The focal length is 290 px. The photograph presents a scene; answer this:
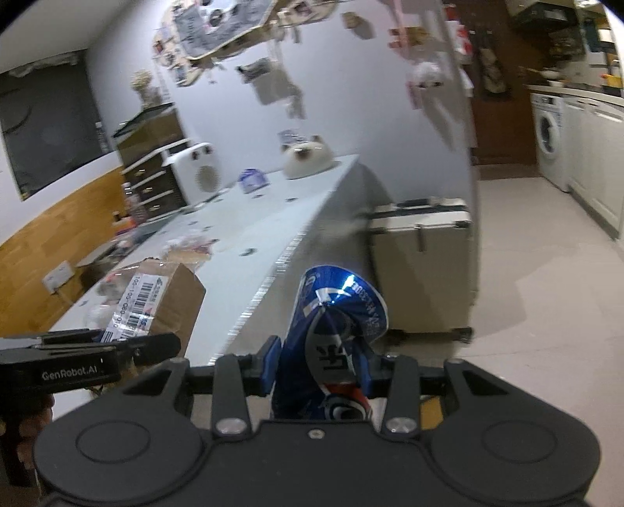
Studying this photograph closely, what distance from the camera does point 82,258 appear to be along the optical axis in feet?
3.61

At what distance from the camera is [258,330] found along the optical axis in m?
0.38

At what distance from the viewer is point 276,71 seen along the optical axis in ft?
2.94

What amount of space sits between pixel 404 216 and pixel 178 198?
82.9 centimetres

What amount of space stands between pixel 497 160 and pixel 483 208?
3.512 feet

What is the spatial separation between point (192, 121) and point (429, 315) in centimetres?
131.8

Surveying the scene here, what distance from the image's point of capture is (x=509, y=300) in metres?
1.15

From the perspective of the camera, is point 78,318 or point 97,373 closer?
point 97,373

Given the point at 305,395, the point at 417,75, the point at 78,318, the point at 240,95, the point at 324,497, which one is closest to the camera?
the point at 324,497

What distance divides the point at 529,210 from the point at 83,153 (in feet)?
9.66

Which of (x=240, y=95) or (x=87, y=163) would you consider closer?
(x=240, y=95)

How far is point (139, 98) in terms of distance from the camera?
1073 millimetres

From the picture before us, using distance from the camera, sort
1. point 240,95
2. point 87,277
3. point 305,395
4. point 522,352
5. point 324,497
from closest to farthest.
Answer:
point 324,497
point 305,395
point 522,352
point 240,95
point 87,277

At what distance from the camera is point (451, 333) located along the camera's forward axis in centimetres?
112.0

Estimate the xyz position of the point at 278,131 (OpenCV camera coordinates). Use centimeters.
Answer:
(-15.9, -55.0, 104.5)

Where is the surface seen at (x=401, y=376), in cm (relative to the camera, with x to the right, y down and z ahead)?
(2.5, 3.2, 8.1)

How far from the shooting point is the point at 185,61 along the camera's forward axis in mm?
930

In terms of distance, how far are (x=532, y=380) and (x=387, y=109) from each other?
1104 mm

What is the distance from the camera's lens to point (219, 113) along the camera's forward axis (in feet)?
3.47

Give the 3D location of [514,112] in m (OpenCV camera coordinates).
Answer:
(1.954, -1.588, 2.102)

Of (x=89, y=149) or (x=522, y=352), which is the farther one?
(x=89, y=149)

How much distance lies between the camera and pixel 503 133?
7.490 ft

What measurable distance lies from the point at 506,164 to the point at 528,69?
1118 mm
